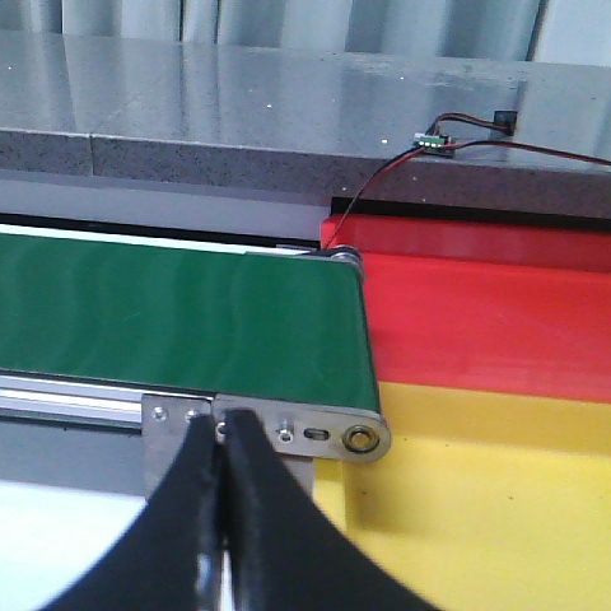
Ignoring sideways offset, the red tray at column 502, row 318 is ahead of the fingertips along the tool axis by 35 cm.
Relative to the gripper, the red tray at column 502, row 318 is on the right.
